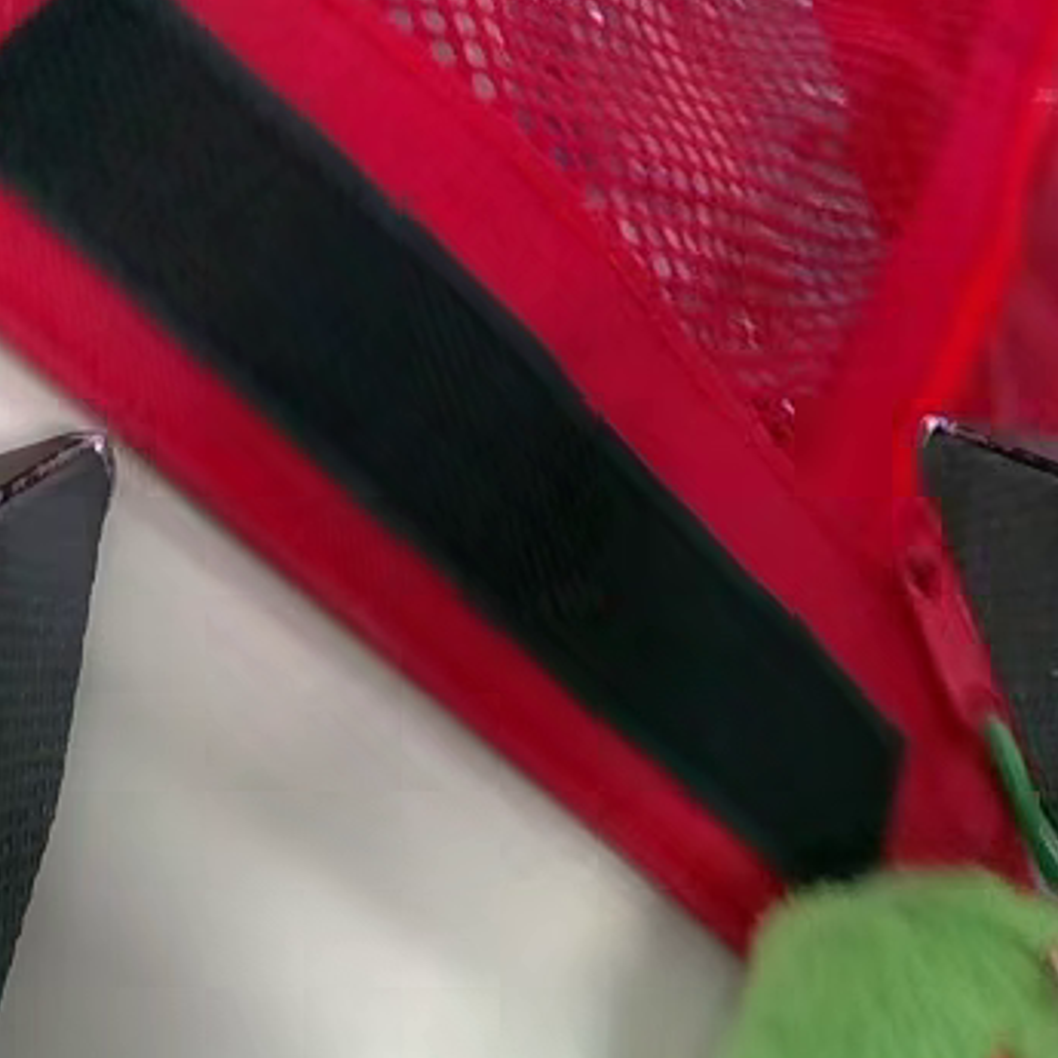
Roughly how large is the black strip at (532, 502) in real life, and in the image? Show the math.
True span: about 11.6 cm
Opposite edges: (19, 27), (884, 827)
Apparent span = sqrt((884 - 19)^2 + (827 - 27)^2) = 1178 px
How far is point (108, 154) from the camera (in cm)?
10.3
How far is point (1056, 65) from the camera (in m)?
0.205
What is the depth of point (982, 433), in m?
0.094
